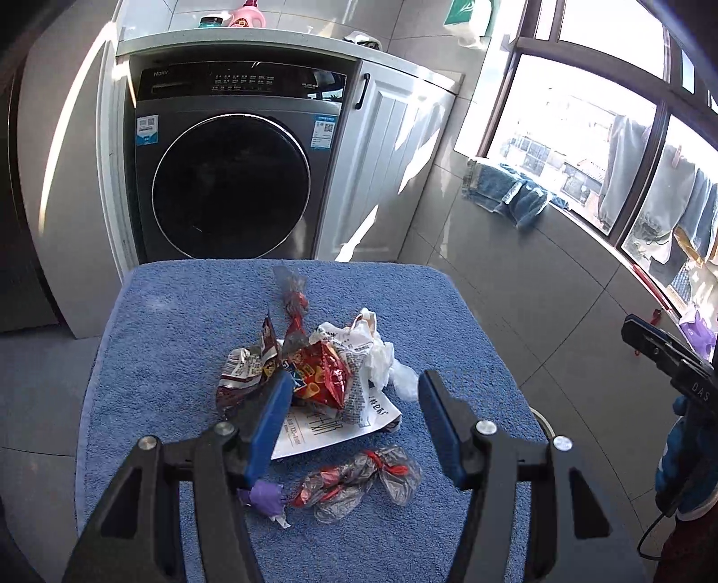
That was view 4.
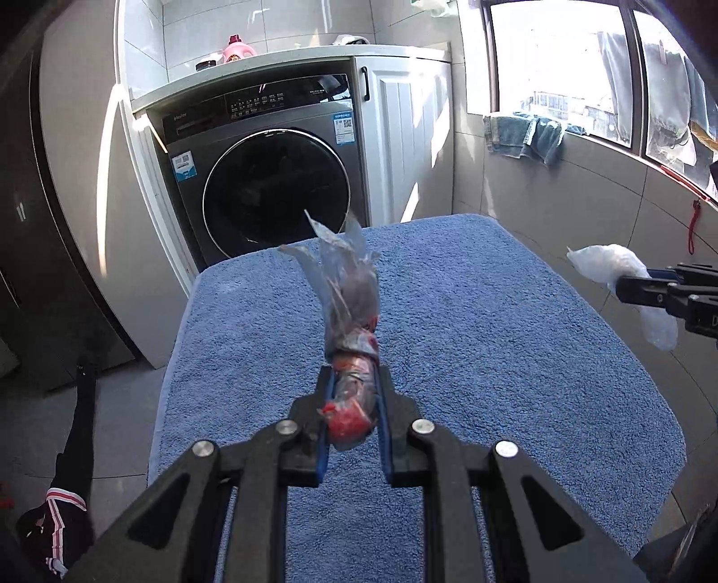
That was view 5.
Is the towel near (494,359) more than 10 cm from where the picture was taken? yes
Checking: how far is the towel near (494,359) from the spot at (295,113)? 80.3 cm
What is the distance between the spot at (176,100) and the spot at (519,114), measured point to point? 110.4 cm
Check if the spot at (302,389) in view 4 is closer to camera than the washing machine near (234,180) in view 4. yes
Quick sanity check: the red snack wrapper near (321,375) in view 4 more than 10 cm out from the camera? yes
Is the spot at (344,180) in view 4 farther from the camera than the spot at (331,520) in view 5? yes
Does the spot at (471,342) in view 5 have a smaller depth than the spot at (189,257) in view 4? yes
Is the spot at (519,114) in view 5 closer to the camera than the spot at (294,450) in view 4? no
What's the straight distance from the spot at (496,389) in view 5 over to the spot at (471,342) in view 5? 6.4 cm
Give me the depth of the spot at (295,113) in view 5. 66.0 cm
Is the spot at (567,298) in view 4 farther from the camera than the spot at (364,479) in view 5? yes
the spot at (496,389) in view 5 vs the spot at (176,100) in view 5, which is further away the spot at (176,100) in view 5
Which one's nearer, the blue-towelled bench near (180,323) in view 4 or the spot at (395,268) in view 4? the blue-towelled bench near (180,323) in view 4
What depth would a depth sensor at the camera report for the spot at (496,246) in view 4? 78.3 cm
